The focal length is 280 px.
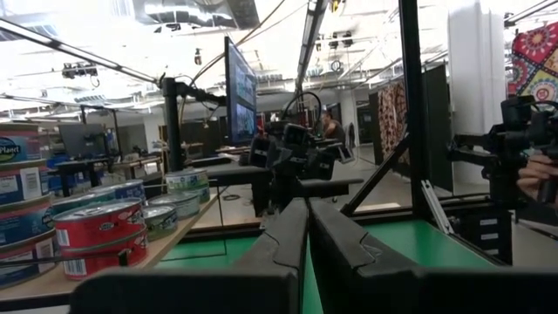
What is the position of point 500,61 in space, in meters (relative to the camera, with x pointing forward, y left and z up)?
(3.358, -2.625, 1.180)

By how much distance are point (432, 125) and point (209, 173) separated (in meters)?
3.203

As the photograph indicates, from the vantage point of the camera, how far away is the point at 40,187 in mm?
311

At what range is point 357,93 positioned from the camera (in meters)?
5.053

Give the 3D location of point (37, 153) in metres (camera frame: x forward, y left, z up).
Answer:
(0.315, 0.274, 0.007)

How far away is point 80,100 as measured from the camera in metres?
4.849

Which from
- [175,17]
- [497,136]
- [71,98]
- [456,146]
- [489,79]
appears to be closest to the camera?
[497,136]

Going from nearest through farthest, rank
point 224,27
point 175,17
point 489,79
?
1. point 489,79
2. point 175,17
3. point 224,27

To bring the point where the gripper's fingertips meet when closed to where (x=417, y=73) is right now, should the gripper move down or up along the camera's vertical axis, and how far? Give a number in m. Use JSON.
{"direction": "up", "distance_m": 0.240}

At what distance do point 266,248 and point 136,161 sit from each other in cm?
514.8

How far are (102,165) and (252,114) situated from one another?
3812 mm

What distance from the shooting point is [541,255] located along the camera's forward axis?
194.4 cm

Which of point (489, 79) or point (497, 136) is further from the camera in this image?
point (489, 79)

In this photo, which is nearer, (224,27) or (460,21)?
(460,21)

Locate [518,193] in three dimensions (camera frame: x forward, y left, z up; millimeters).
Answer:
(756, -641, -91)

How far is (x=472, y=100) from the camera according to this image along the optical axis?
11.610ft

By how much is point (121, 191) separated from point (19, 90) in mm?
5946

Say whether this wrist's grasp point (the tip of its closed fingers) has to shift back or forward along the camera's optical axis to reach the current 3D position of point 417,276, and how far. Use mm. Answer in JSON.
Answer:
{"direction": "back", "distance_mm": 74}

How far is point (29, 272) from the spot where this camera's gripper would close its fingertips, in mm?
345

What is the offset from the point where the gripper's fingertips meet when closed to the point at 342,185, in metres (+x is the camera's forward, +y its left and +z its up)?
(0.976, -0.223, -0.079)

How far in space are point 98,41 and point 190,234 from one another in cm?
458.4

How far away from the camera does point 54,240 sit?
32.0cm

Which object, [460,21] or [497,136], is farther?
[460,21]

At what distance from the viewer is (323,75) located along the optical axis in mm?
5023

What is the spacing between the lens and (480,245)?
76.4 centimetres

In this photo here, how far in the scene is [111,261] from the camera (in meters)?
0.286

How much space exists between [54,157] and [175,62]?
236.7 cm
